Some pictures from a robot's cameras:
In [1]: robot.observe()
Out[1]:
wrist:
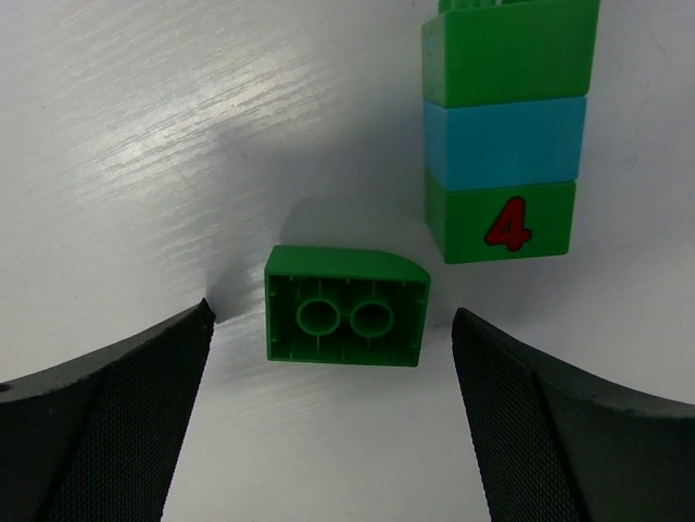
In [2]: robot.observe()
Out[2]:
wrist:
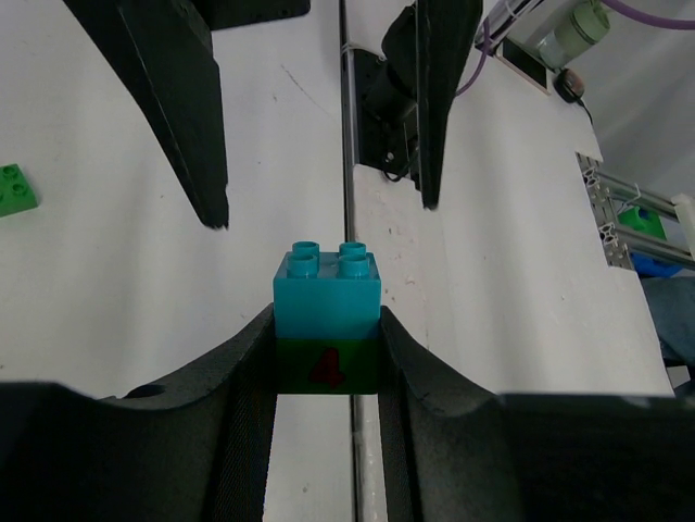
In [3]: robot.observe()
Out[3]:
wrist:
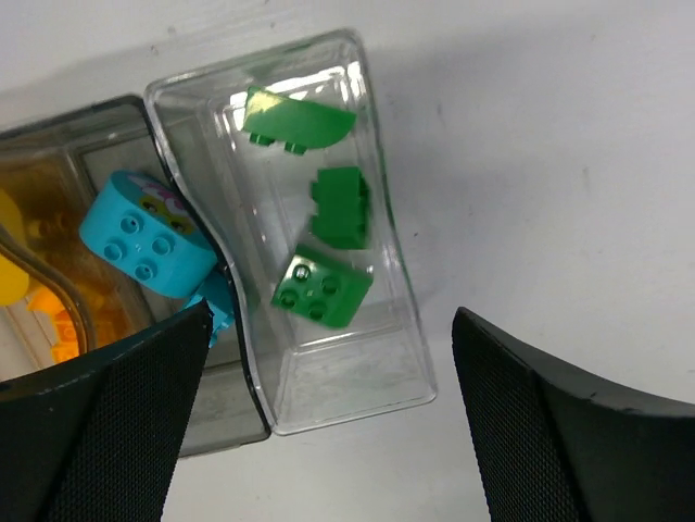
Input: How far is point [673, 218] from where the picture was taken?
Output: Roughly 0.233 m.
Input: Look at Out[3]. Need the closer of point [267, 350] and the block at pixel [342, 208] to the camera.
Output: I'd say the block at pixel [342, 208].
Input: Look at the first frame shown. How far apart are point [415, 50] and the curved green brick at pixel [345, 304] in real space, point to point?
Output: They're about 0.075 m apart.
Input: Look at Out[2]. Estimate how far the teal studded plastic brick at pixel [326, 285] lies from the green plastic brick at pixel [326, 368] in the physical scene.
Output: About 0.027 m.
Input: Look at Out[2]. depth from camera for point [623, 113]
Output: Close to 1.192 m.
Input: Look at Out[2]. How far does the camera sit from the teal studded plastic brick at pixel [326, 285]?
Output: The camera is 0.123 m from the teal studded plastic brick at pixel [326, 285].
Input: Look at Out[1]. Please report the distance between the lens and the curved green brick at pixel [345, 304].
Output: 0.130 m or so.
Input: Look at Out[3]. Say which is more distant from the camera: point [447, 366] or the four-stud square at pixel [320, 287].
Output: It's point [447, 366].
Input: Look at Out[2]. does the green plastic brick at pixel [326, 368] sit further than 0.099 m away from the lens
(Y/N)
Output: Y.
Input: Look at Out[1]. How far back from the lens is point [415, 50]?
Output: 0.115 m from the camera.
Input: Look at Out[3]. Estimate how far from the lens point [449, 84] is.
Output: I'd say 0.210 m.
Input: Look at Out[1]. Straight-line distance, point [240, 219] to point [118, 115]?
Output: Best guess: 0.046 m.
